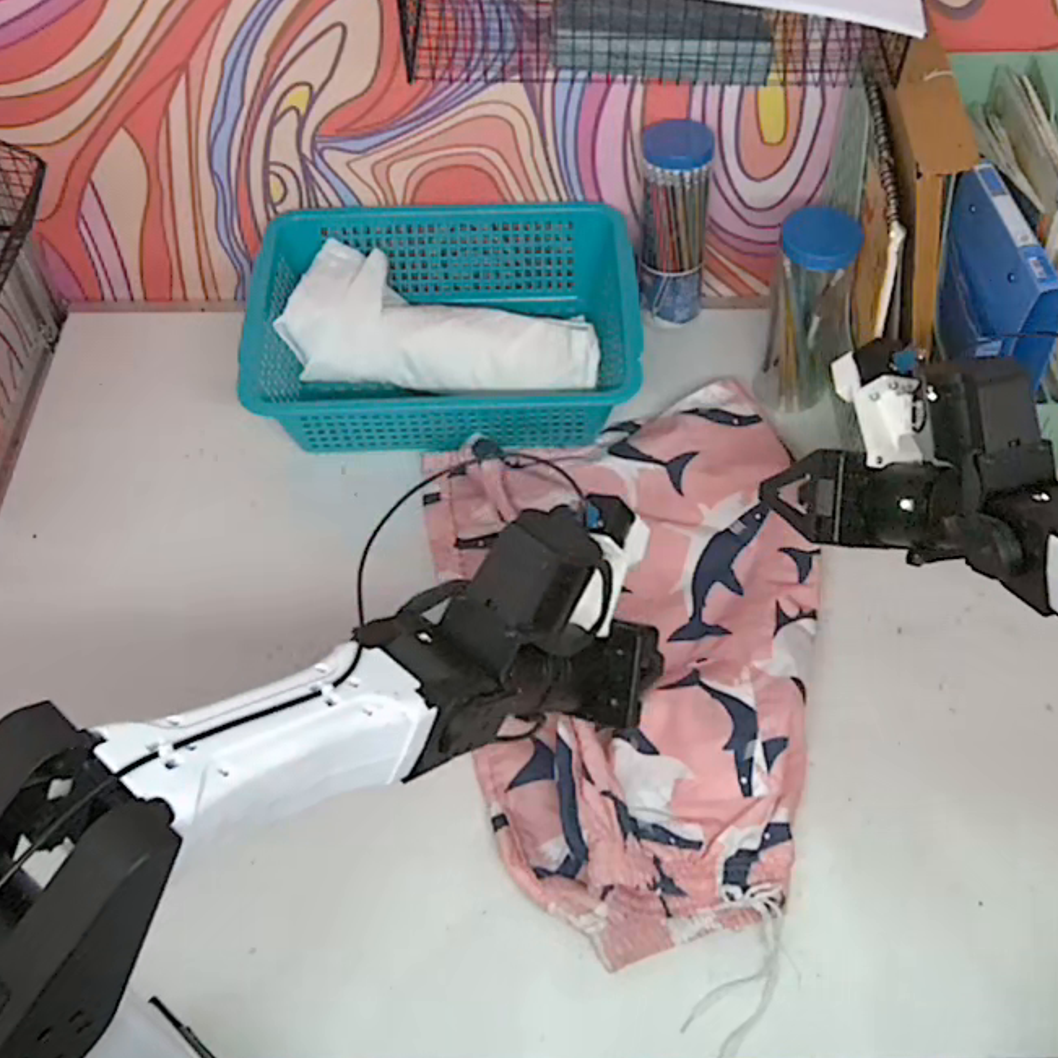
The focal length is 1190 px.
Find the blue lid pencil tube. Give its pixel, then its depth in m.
(678, 184), 1.093 m
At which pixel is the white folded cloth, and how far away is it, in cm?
(343, 320), 111.7 cm
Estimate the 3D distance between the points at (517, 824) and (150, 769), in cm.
43.9
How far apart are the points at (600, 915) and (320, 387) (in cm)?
55.7
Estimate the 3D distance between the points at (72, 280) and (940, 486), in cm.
90.2
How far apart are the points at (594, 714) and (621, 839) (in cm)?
10.2
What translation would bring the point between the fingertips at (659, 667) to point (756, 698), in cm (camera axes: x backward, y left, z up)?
-4.1, -7.7, -3.2
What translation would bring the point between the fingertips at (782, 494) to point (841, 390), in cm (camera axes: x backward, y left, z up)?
5.9, -3.1, 7.9
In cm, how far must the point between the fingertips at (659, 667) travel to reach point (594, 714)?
10.5
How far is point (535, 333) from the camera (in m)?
1.094
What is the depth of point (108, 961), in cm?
44.8
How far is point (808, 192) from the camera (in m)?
1.168
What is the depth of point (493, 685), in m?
0.654
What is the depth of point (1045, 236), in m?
0.973
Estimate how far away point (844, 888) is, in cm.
85.6
